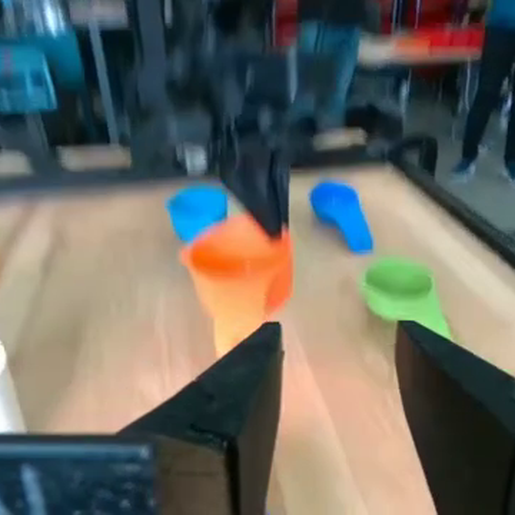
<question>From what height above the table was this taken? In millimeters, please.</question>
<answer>The lens's height over the table is 266 mm.</answer>
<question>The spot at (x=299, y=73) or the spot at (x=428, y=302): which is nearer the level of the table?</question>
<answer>The one that's lower is the spot at (x=428, y=302).</answer>
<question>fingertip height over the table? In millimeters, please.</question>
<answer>The tool tip's height over the table is 193 mm.</answer>
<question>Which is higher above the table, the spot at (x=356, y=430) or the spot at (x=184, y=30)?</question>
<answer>Of the spot at (x=356, y=430) and the spot at (x=184, y=30), the spot at (x=184, y=30) is higher.</answer>
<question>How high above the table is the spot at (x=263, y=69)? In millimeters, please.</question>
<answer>Measured up from the table, the spot at (x=263, y=69) is at 212 mm.</answer>
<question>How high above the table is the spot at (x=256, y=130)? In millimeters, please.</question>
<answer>Relative to the table, the height of the spot at (x=256, y=130) is 170 mm.</answer>
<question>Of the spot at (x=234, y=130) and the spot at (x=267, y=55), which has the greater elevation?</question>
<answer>Of the spot at (x=234, y=130) and the spot at (x=267, y=55), the spot at (x=267, y=55) is higher.</answer>
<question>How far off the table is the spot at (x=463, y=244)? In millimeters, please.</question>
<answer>Measured up from the table, the spot at (x=463, y=244) is at 0 mm.</answer>
